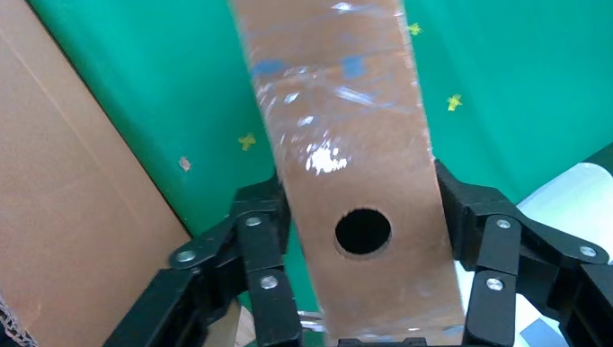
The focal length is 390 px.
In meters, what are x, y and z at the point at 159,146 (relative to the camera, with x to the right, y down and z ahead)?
(-0.120, -0.023, 0.330)

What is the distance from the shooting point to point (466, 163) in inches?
14.49

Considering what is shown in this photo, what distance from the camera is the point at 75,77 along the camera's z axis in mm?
305

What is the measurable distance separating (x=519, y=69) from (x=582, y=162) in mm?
142

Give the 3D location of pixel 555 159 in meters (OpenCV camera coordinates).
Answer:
(0.257, -0.014, 0.383)

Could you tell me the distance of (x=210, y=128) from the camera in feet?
1.082

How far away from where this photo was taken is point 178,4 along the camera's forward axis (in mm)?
301

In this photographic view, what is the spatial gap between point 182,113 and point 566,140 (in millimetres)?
371

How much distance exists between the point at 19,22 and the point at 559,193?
50.6cm

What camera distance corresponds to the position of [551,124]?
1.214 ft

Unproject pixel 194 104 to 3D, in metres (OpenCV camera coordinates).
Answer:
(-0.090, -0.056, 0.323)

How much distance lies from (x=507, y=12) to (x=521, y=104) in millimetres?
87

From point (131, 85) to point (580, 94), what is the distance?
16.21 inches

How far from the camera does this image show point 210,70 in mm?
317

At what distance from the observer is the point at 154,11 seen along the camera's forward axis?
11.81 inches

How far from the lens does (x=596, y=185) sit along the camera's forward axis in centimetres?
41.2

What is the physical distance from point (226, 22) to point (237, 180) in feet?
0.424

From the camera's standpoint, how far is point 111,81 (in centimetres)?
31.1
